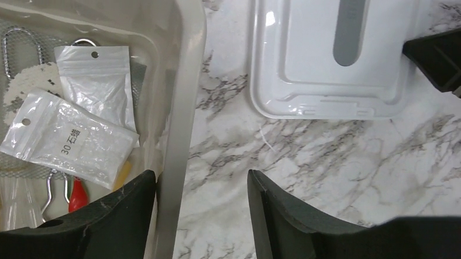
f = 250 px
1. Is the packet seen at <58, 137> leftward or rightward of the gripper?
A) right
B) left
B
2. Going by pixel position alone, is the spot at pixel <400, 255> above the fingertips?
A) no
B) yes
A
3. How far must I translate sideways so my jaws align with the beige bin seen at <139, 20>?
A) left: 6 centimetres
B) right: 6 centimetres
A
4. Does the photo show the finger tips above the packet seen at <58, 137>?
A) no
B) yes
A
